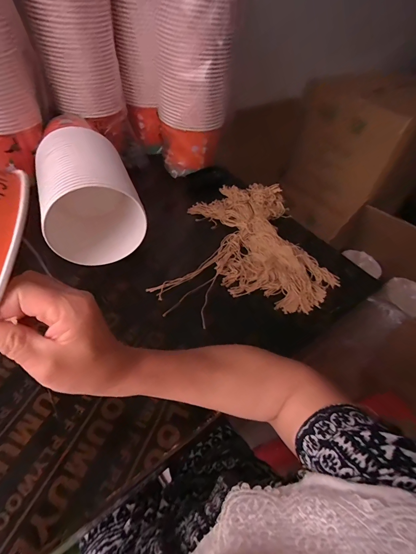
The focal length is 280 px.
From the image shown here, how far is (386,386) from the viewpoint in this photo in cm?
81.2

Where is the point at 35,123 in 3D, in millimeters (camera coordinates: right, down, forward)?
(-371, -330, 611)

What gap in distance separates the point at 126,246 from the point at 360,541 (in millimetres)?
517

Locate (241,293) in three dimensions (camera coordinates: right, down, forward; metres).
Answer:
(0.061, 0.030, 0.518)

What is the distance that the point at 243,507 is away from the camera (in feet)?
0.842

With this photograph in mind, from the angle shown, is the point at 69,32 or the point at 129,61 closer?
the point at 69,32

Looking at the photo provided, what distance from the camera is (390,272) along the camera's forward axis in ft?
4.108

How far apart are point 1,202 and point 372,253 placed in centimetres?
135.9

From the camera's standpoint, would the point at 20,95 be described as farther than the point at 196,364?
Yes

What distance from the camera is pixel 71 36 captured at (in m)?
0.556

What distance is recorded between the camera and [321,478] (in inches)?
9.55

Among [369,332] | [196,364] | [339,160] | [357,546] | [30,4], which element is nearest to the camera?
[357,546]

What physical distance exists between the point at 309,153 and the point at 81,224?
1.160m

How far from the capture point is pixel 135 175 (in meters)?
0.772

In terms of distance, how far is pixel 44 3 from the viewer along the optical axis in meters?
0.515

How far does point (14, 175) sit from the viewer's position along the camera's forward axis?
227 mm

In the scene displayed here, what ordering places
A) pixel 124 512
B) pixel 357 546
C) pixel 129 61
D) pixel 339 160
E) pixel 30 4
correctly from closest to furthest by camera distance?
pixel 357 546
pixel 124 512
pixel 30 4
pixel 129 61
pixel 339 160

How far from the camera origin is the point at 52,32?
54.7cm

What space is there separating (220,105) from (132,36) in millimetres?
246

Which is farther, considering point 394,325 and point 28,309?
point 394,325

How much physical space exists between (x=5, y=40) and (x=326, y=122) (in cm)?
109.8

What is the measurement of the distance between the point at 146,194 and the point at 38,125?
27.9 centimetres

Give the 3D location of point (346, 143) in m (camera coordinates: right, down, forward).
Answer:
(0.519, -0.500, 1.064)
